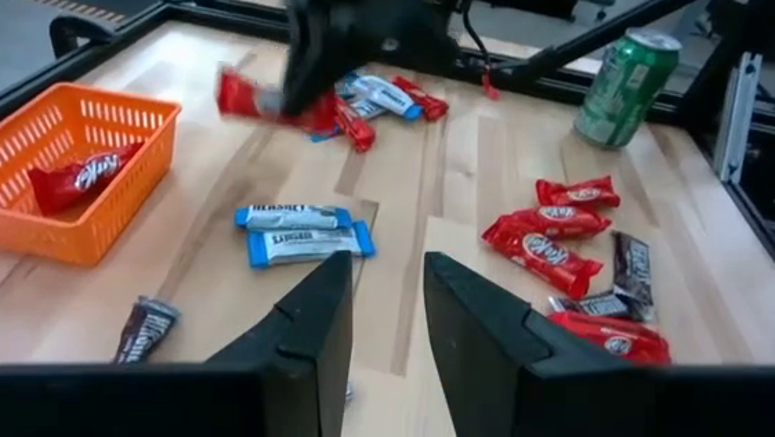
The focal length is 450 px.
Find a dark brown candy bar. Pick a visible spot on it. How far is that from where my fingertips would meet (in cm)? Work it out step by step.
Where the fingertips would meet: pixel (390, 270), depth ≈ 11.0 cm
Dark brown candy bar: pixel (632, 284), depth ≈ 35.3 cm
Ahead = object depth − fingertip depth = 35.3 − 11.0 = 24.3 cm
Right of the fingertips ≈ 21.5 cm
Down from the fingertips ≈ 5.4 cm
Total distance = √(ahead² + right² + down²) = √(24.3² + 21.5² + 5.4²) = 32.9 cm
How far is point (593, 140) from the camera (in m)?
0.519
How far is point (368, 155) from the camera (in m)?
0.454
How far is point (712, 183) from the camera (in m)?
0.495
